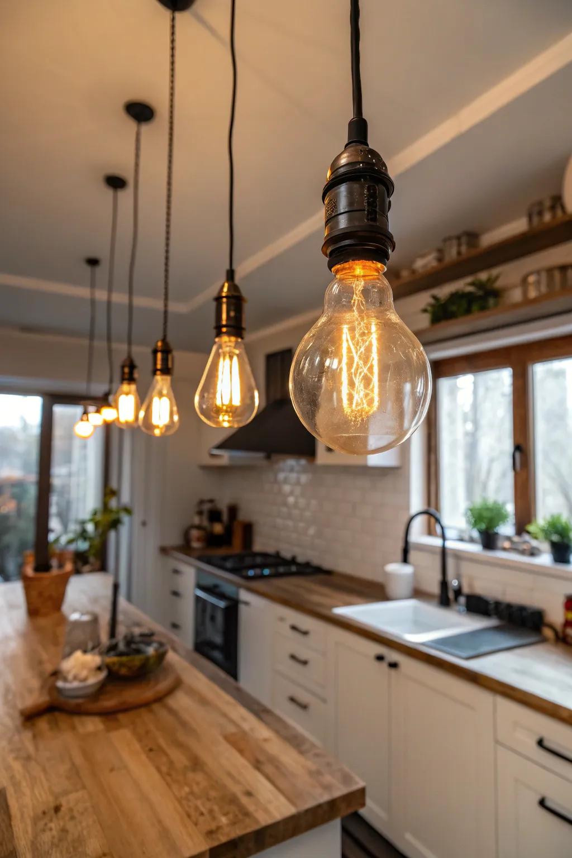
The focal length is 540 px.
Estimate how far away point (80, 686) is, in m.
1.65
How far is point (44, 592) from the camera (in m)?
2.76
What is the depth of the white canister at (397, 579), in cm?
275.8
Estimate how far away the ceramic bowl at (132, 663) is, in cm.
176.1
